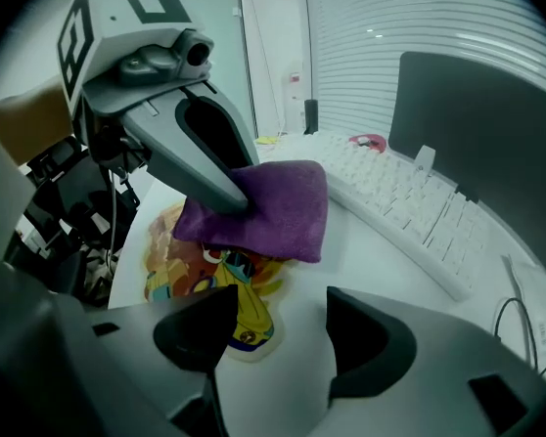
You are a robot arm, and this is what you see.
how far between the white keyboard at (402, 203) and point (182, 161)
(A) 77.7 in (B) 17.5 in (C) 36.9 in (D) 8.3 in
D
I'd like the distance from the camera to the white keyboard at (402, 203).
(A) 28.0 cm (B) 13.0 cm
B
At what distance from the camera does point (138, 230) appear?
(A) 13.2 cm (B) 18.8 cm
B
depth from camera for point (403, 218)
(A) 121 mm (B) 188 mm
A
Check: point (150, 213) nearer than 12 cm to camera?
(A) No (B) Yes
A
